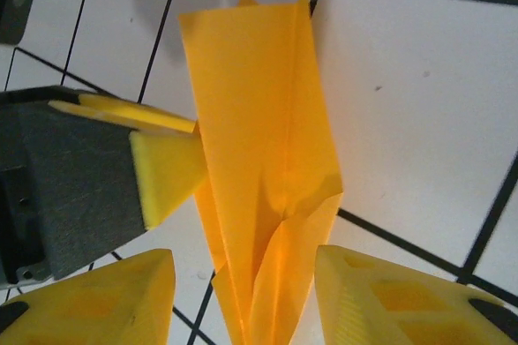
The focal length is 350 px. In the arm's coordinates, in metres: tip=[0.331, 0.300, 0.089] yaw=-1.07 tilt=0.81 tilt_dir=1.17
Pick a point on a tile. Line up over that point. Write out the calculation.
Tile: pixel (418, 69)
Where the gripper would land: (337, 231)
Offset right in the picture ≈ 0.040 m
Offset up in the picture ≈ 0.066 m
Picture right, in the arm's axes = (cos(yaw), sin(yaw)) = (cos(-1.07), sin(-1.07)) = (0.480, -0.877)
Picture up, in the arm's axes = (-sin(yaw), cos(yaw)) = (0.877, 0.480)
Move = offset right × picture right + offset up × picture up = 0.040 × (0.480, -0.877) + 0.066 × (0.877, 0.480) = (0.077, -0.003) m
Goal = tip + move = (0.331, 0.300) + (0.077, -0.003) = (0.408, 0.297) m
Length of the move = √(0.077² + (-0.003)²) = 0.077 m
Lined up to begin with (within 0.02 m)? 0.077 ≥ 0.02, so no
